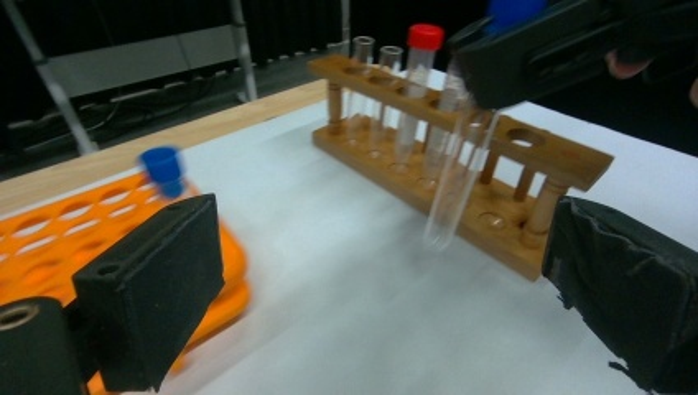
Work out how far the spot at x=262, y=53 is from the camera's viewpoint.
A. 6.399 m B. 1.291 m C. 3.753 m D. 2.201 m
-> D.
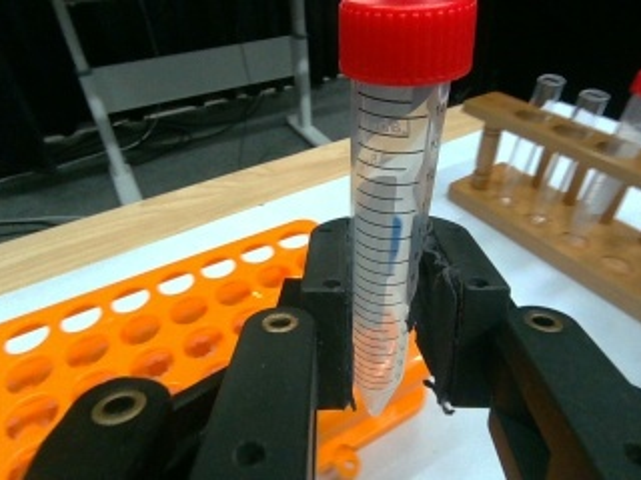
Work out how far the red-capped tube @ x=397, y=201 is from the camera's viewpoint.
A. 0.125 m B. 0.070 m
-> B.
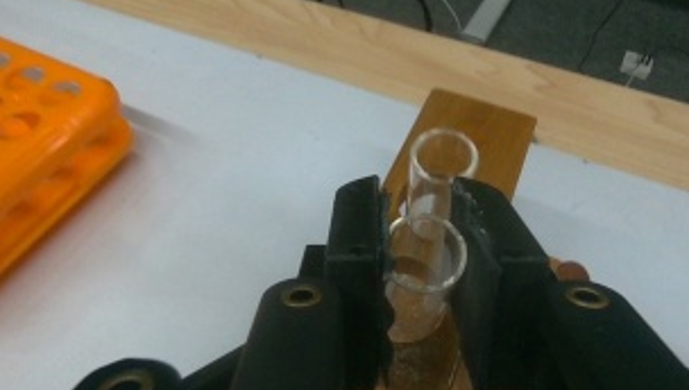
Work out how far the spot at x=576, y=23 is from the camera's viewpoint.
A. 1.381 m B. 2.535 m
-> A.
